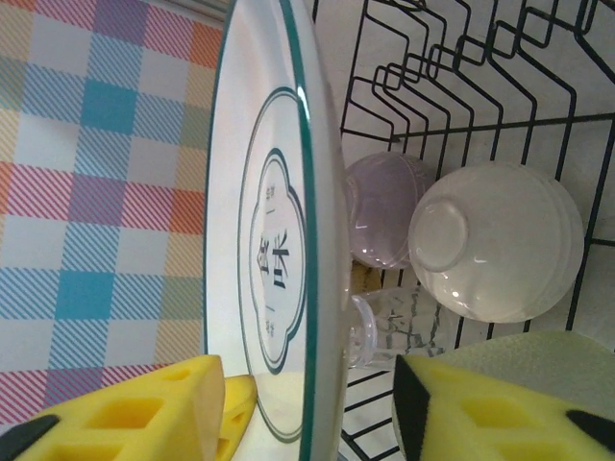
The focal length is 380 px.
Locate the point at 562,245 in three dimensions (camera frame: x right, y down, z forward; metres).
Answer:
(0.150, 0.008, 0.216)

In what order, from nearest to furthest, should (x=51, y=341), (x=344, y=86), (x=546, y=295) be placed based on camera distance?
(x=546, y=295) < (x=344, y=86) < (x=51, y=341)

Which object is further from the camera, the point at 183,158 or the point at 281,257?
the point at 183,158

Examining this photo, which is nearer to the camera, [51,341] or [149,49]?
[51,341]

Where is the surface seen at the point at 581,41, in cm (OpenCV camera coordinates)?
(17.5, -11.9, 23.5)

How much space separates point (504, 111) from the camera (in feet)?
0.947

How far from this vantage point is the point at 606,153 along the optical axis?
8.82 inches

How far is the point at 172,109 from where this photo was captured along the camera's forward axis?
0.751 m

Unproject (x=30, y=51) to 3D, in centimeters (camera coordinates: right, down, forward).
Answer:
(-46.5, -30.8, 63.8)

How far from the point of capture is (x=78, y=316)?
672 mm

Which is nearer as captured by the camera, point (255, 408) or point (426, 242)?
point (255, 408)

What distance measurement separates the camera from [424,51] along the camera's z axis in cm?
38.4

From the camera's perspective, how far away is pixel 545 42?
263 millimetres

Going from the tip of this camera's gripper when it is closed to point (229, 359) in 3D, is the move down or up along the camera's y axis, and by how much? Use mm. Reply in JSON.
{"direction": "down", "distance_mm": 35}

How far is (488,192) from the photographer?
228 millimetres

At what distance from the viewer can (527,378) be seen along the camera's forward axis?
0.555 feet

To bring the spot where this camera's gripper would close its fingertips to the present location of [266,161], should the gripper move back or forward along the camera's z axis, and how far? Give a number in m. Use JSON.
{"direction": "forward", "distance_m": 0.062}

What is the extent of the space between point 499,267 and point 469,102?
0.168 metres

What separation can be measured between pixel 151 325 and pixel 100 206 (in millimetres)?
244

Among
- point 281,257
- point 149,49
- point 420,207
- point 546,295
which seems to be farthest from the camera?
point 149,49

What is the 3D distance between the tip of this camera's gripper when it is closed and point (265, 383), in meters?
0.076

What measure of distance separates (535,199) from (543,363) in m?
0.095

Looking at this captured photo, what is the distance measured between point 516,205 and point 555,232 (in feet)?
0.087

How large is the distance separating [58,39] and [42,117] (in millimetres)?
142

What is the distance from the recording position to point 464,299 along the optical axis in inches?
9.38

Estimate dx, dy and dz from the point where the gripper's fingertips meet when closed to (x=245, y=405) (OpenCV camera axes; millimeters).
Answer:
(-27, 42, 73)

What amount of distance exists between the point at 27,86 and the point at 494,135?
728 mm
